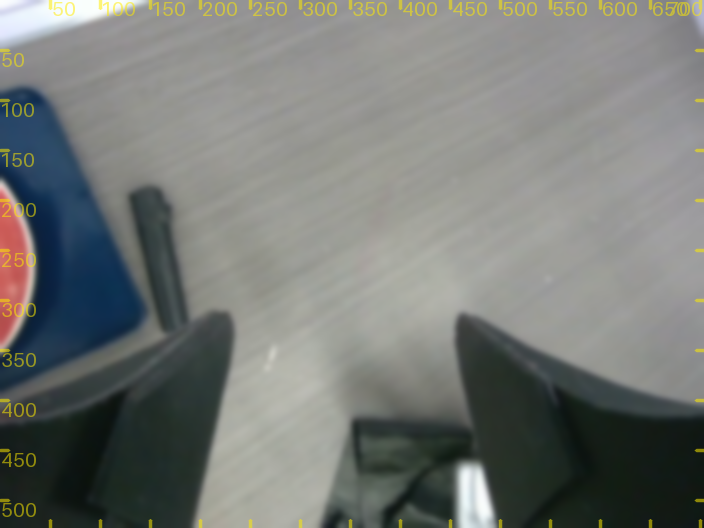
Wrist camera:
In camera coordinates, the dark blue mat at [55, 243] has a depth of 35cm.
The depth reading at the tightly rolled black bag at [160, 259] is 36cm.
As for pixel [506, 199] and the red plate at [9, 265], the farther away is pixel [506, 199].
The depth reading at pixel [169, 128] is 38cm.
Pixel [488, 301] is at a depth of 45cm.
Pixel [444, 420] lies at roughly 44cm from the camera.
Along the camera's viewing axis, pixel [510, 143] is 47cm out.
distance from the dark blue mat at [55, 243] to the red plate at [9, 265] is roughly 3cm
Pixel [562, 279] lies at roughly 48cm from the camera.
